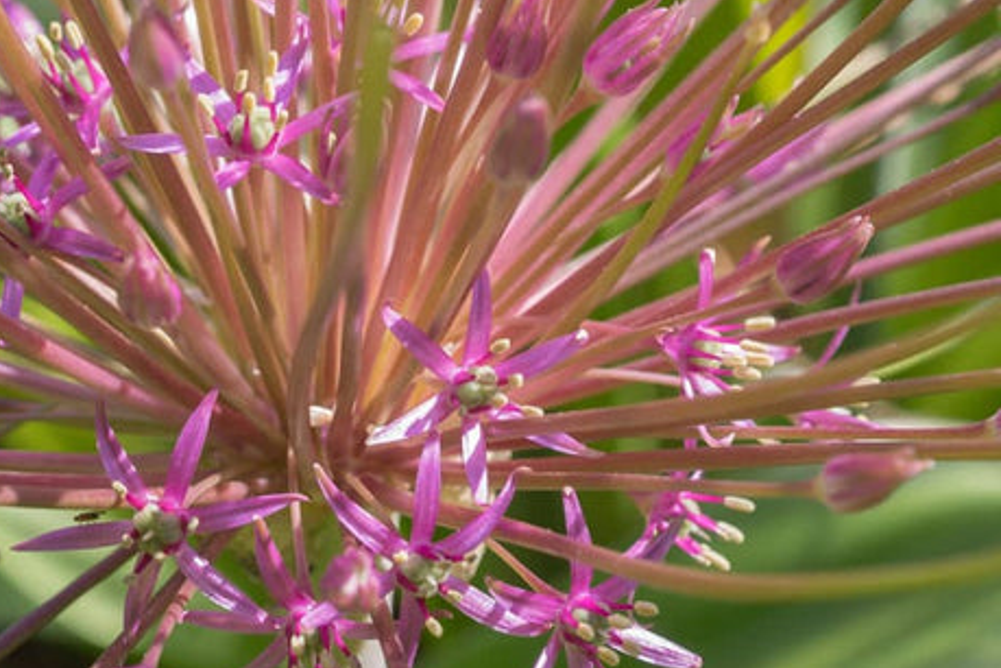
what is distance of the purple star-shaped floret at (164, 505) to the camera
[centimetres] 18.7 cm
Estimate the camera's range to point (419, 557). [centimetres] 18.8 cm
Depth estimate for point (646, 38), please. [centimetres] 20.0 cm
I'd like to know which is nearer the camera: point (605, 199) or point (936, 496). Point (605, 199)
